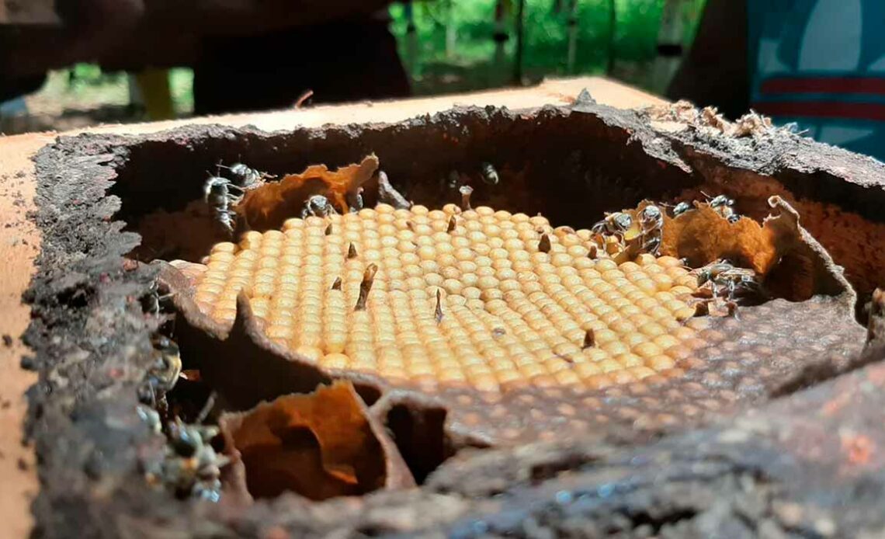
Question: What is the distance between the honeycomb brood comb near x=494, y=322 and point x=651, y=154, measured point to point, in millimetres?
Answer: 84 mm

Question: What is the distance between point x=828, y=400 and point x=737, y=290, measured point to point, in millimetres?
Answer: 109 mm

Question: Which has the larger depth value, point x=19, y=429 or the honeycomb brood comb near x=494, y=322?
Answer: The honeycomb brood comb near x=494, y=322

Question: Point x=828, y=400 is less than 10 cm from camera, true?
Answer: No

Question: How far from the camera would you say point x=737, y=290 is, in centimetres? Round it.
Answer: 27 cm

